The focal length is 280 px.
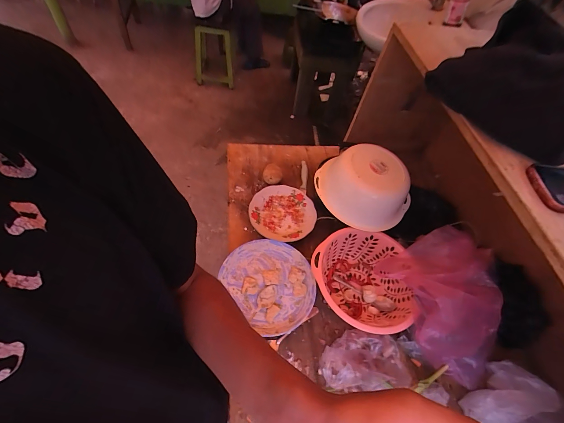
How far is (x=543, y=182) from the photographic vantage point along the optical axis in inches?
15.15

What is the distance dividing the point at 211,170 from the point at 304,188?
3.757 feet

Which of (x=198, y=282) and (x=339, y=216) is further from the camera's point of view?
(x=339, y=216)

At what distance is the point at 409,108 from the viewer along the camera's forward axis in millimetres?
815

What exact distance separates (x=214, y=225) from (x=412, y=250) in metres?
1.18

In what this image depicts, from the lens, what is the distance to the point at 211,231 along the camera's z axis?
1.61 m

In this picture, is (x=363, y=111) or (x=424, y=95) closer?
(x=424, y=95)

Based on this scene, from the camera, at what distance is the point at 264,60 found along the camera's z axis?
7.787 feet

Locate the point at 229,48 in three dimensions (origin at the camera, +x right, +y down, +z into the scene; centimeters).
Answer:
(-35.0, -109.4, 186.9)

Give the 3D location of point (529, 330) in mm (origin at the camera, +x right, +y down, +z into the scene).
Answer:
(558, 268, 625)

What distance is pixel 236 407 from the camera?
532 mm

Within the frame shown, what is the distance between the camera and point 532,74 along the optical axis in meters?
0.40

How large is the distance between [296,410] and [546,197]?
0.42m

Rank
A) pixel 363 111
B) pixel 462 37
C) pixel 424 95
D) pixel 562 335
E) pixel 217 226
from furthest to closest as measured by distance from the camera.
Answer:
1. pixel 217 226
2. pixel 363 111
3. pixel 424 95
4. pixel 462 37
5. pixel 562 335

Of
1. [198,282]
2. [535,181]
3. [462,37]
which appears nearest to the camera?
[198,282]

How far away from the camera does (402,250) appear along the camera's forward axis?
673mm

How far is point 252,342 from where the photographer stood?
23.9 cm

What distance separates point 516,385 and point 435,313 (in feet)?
0.81

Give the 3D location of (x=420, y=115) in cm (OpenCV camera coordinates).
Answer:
(41.1, -28.6, 82.4)

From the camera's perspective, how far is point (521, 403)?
0.50m

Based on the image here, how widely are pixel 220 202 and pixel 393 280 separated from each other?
1.20 metres

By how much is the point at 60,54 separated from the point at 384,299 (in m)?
0.71
